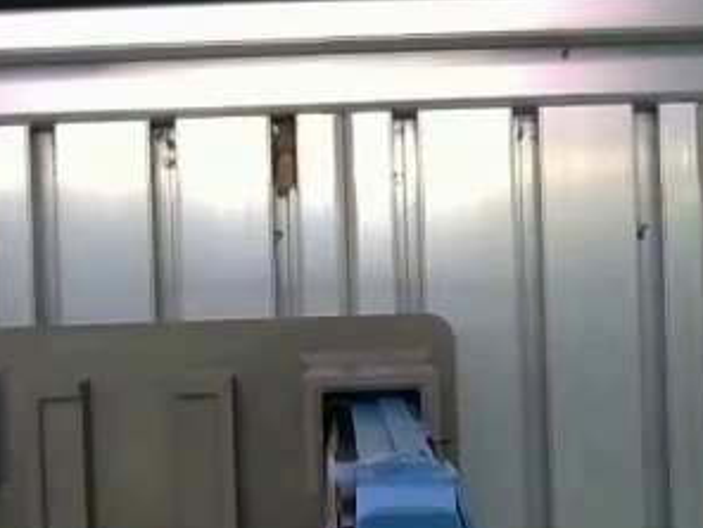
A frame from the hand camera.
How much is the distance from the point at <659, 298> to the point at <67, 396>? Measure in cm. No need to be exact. I'd say 19 cm.
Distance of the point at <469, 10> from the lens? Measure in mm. Estimated at 312 mm.
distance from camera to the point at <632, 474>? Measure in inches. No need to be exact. I'd say 12 in.
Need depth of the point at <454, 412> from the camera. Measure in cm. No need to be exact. The point at <454, 412> sits about 31 cm away.
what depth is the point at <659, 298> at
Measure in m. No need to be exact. It's roughly 0.31 m from the lens.
